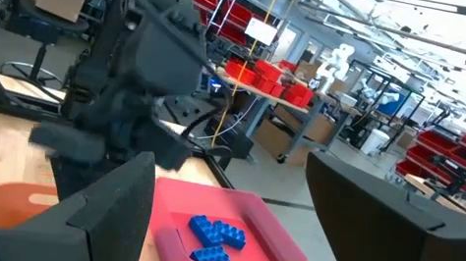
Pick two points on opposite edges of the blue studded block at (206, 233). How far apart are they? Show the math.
Physical span ~ 6.2 cm
Edge pixels: (194, 216), (216, 245)
Span in the image = sqrt((216 - 194)**2 + (245 - 216)**2) = 36 px
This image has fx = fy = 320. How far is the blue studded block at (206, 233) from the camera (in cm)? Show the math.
Distance from the camera = focal length * physical span / span in the image = 320 * 6.2 / 36 = 55.1 cm
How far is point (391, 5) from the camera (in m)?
5.03
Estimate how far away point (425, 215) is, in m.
0.06
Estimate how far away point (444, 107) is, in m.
4.75
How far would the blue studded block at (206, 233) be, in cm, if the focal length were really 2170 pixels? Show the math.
Distance from the camera = focal length * physical span / span in the image = 2170 * 6.2 / 36 = 373.7 cm
